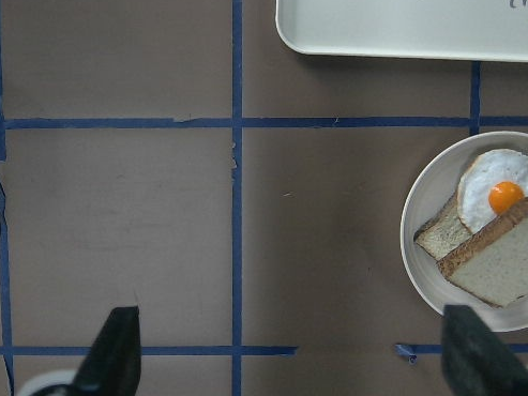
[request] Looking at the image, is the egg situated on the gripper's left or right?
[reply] right
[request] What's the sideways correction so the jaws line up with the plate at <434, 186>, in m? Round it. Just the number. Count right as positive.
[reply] 0.17
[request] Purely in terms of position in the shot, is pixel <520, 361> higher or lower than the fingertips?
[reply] lower
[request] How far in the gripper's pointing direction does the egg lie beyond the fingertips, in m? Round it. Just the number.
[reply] 0.32
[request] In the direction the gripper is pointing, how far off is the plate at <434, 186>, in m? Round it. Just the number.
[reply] 0.34
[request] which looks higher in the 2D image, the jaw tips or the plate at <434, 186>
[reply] the plate at <434, 186>
